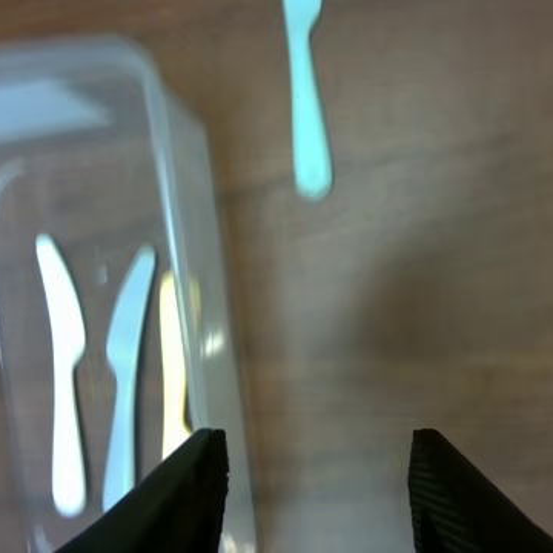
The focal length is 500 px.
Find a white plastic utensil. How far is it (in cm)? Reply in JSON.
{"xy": [59, 289], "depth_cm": 31.3}
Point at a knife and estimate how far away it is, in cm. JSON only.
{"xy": [123, 338], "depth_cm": 30.6}
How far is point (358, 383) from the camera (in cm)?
29.7
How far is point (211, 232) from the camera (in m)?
0.30
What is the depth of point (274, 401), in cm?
30.5
